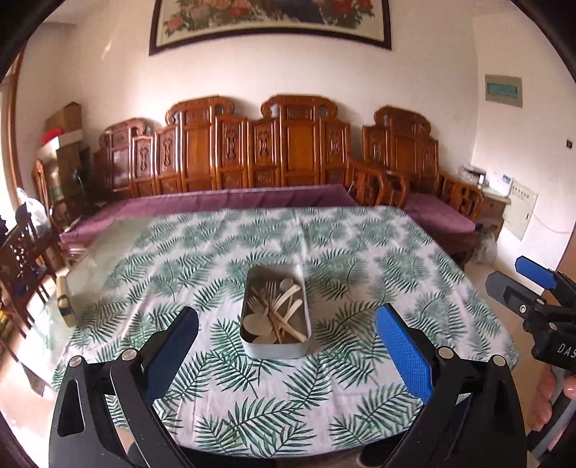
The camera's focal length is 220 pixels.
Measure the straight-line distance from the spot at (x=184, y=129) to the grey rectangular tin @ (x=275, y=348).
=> 1.54 meters
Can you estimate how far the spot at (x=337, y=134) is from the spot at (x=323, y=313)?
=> 1.31 meters
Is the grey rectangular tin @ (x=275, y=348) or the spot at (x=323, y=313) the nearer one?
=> the grey rectangular tin @ (x=275, y=348)
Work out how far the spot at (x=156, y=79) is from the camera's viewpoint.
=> 1.08 meters
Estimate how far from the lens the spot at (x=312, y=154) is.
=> 1.40 meters
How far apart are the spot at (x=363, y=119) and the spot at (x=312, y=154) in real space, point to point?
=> 0.49 meters
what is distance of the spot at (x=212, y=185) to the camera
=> 1.44 meters
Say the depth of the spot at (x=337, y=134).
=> 1.36 meters
